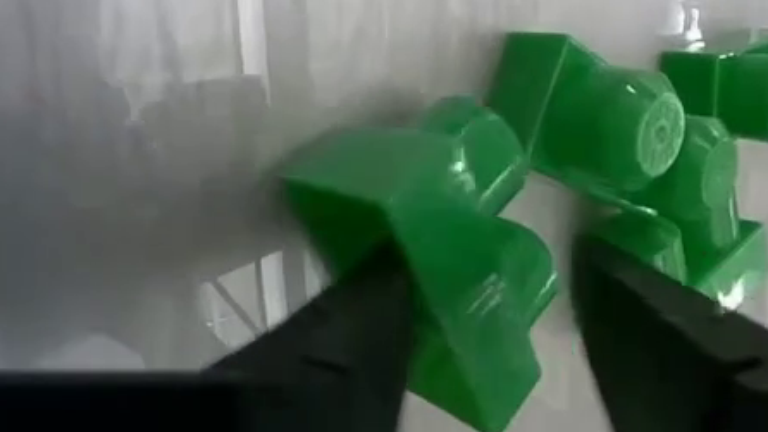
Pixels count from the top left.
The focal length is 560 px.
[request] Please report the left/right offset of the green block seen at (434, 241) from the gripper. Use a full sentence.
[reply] Taken left-right from the claw, the green block seen at (434, 241) is located 1.2cm left.
